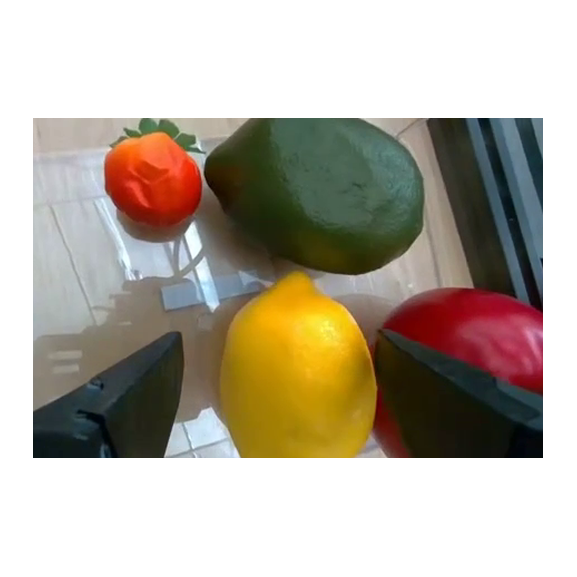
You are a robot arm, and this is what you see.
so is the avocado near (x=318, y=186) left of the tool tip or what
No.
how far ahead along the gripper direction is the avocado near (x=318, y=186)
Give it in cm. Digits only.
1.8
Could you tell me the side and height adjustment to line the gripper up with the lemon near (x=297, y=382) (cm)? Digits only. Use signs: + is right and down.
(+0.5, +0.2)
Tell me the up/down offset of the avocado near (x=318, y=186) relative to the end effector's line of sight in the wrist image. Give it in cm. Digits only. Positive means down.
-4.8
